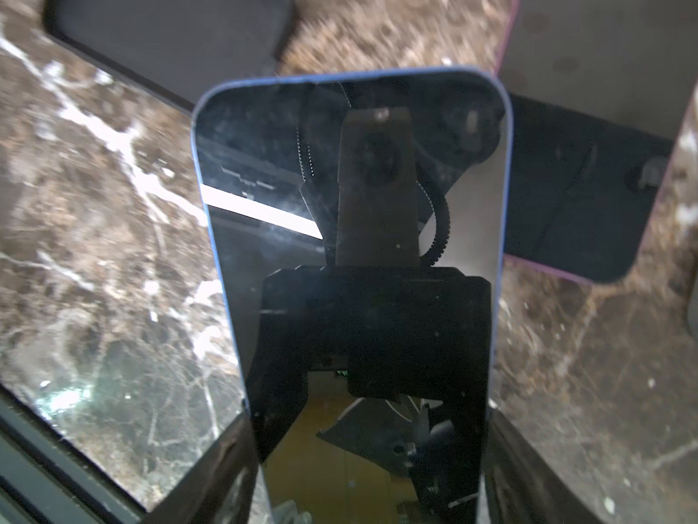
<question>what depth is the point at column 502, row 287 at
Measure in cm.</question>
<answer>12.1 cm</answer>
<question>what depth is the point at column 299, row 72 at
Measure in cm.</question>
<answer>14.9 cm</answer>
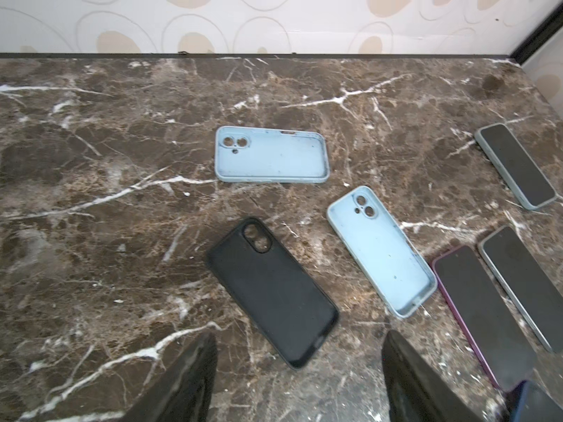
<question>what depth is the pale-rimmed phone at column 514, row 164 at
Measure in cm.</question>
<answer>37.1 cm</answer>
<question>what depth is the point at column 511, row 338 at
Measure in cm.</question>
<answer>26.2 cm</answer>
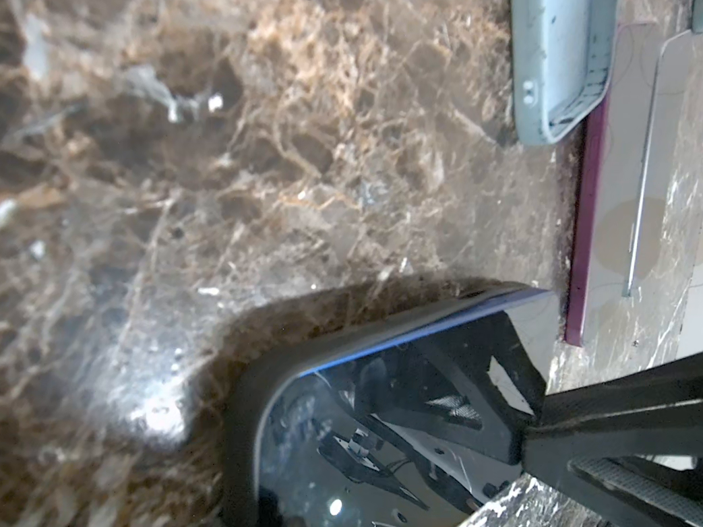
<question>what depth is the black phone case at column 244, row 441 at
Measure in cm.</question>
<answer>8.4 cm</answer>
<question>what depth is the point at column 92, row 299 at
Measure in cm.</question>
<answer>6.5 cm</answer>
